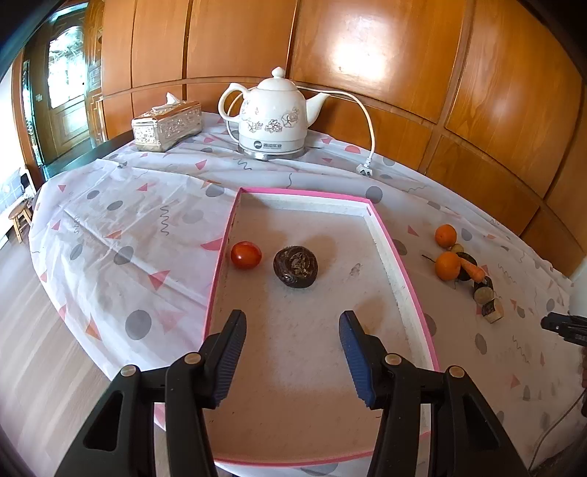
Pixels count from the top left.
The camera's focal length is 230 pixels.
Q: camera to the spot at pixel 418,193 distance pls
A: Looks like 42.3 centimeters.
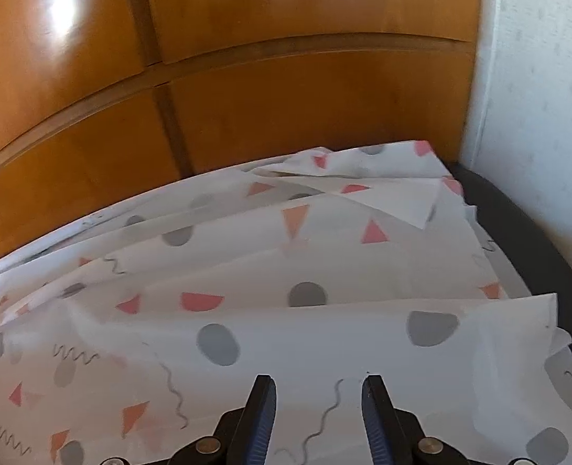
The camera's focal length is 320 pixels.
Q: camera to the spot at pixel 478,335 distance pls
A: Looks like 15.2 centimeters.
